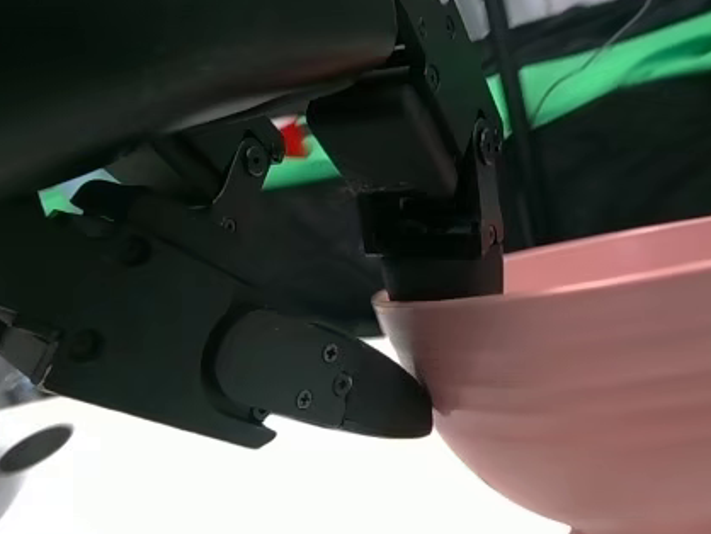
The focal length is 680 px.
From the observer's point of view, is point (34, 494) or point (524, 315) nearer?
point (524, 315)

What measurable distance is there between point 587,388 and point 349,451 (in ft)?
0.99

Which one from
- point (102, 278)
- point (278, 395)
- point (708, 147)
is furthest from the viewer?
point (708, 147)

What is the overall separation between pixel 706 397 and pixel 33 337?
10.2cm

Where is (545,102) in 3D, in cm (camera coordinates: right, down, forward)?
(20.7, -17.9, 71.4)

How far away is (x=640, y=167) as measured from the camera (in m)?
0.70

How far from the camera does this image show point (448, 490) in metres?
0.34

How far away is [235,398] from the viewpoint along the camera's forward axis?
109 mm

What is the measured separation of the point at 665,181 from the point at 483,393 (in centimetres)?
66.1

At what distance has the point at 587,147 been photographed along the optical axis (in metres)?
0.71

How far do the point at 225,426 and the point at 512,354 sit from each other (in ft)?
0.17

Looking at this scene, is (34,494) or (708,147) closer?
(34,494)

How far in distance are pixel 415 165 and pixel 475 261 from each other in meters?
0.03

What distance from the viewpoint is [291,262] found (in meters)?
0.77

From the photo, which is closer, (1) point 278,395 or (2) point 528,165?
(1) point 278,395

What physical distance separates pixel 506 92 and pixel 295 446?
457 mm

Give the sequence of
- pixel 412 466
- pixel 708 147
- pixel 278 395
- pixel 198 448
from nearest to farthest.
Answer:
1. pixel 278 395
2. pixel 412 466
3. pixel 198 448
4. pixel 708 147

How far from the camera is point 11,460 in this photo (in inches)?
20.32

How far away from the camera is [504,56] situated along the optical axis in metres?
0.70

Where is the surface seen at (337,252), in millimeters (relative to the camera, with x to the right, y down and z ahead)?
(-19, -17, 750)

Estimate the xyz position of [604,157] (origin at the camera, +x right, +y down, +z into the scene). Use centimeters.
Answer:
(27.0, -11.9, 70.7)

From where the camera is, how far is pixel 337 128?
0.12 m

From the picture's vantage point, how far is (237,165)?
12.8 centimetres
